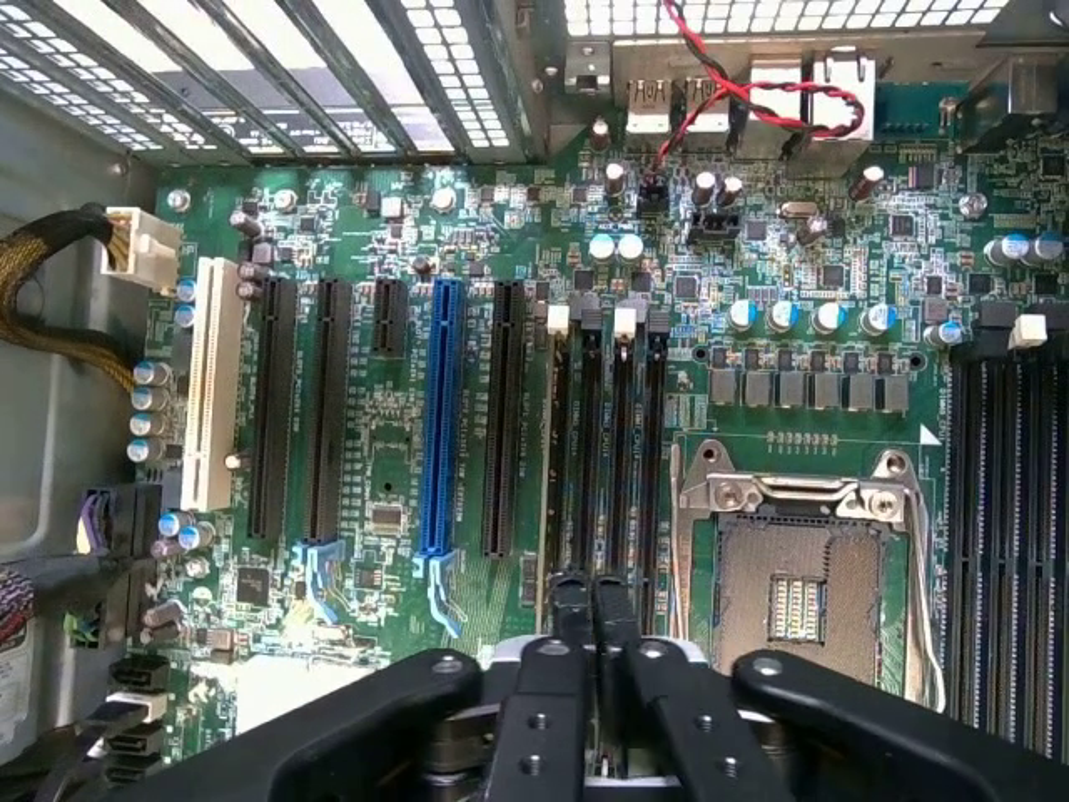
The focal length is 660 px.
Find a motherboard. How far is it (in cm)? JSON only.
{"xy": [465, 385], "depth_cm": 22.4}
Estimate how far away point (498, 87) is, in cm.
17.6
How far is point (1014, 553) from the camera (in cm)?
19.6
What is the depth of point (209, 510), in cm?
22.0
